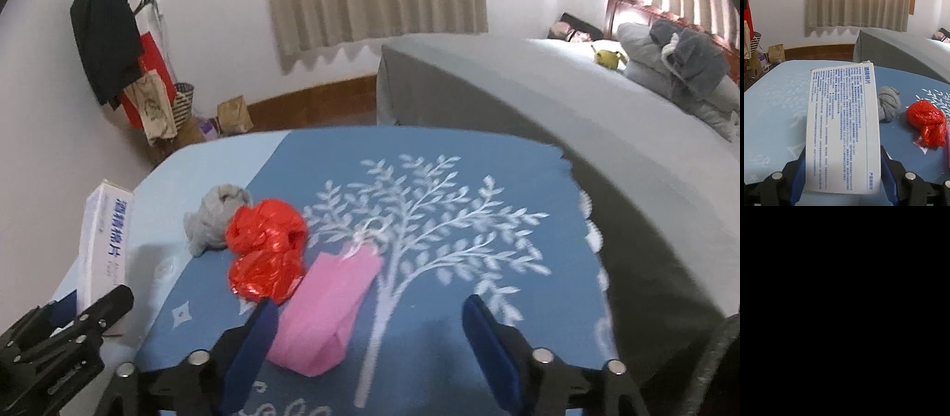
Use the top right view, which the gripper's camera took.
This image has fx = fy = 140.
Q: How much jaw opening does the white box at pixel 843,129 require? Reply in plain English.
A: Probably around 52 mm.
Q: which of the white box at pixel 843,129 and the crumpled red plastic bag at pixel 926,122 does the camera see from farther away
Reply in plain English.
A: The crumpled red plastic bag is more distant.
Q: At what distance from the camera does the grey cloth wad at pixel 889,104 appear? Reply in plain English.
A: The grey cloth wad at pixel 889,104 sits about 182 mm away.
